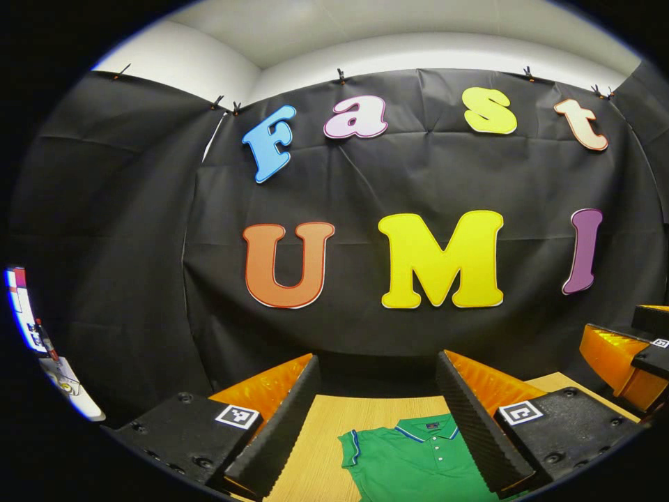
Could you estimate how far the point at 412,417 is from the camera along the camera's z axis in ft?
1.150

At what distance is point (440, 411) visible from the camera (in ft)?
1.174

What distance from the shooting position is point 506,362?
0.429m

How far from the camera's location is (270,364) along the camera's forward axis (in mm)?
595

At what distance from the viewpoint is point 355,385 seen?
21.02 inches

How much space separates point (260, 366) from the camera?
1.975 feet

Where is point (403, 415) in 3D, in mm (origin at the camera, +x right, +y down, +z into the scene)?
(133, 431, 360)

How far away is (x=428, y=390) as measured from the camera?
492 millimetres

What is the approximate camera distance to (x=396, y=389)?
0.511m

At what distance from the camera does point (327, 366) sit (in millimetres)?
549
